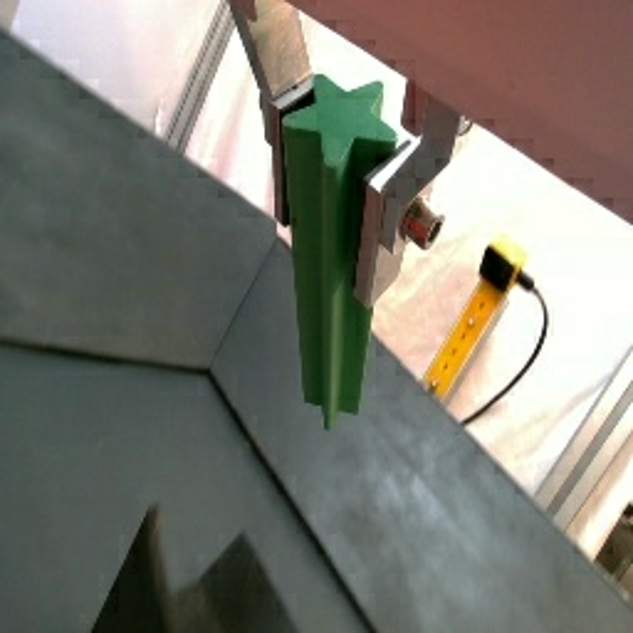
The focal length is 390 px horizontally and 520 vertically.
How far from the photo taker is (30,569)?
0.22 m

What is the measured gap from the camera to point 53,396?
0.32m

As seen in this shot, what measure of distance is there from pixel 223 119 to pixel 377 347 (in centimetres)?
60.1

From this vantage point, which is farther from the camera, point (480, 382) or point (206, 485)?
point (480, 382)

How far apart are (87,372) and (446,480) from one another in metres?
0.38

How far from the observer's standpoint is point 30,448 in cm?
27.2

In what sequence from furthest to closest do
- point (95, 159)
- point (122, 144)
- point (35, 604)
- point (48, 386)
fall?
point (122, 144) > point (95, 159) > point (48, 386) > point (35, 604)

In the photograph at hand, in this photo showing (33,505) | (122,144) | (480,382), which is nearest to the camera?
(33,505)

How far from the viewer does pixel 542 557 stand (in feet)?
1.26

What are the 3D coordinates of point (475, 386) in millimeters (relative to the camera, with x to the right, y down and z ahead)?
(239, 73, 553)

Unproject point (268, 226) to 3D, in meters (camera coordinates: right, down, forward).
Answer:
(-0.066, -0.114, 0.633)

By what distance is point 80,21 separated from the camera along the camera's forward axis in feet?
2.62

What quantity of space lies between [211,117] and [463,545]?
846mm

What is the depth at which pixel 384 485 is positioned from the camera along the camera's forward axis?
0.42 metres

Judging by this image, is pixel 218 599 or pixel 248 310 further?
pixel 248 310

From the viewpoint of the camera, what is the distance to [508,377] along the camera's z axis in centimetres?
53.1

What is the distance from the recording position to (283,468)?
1.414ft

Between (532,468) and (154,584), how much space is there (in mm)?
481

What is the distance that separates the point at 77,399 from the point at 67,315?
2.63 inches

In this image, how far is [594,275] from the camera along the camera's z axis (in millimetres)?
494

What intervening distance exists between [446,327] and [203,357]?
351 mm

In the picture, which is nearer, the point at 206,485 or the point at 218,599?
the point at 218,599

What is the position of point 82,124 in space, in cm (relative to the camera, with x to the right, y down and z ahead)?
(-22.8, -14.7, 38.7)
